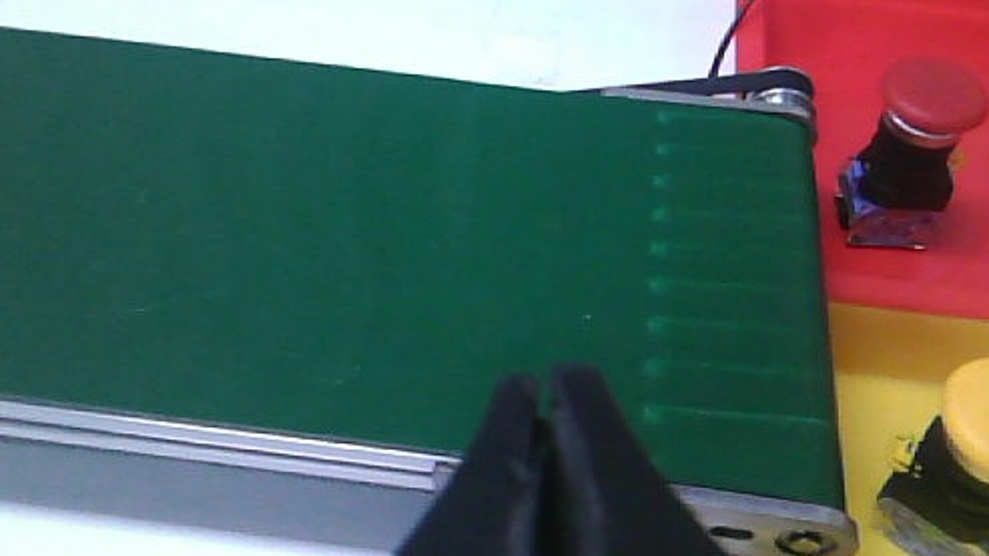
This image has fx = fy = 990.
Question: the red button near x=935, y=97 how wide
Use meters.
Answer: Side to side, the width of the red button near x=935, y=97 is about 0.036m.

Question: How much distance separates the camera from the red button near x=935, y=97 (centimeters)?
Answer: The depth of the red button near x=935, y=97 is 35.8cm.

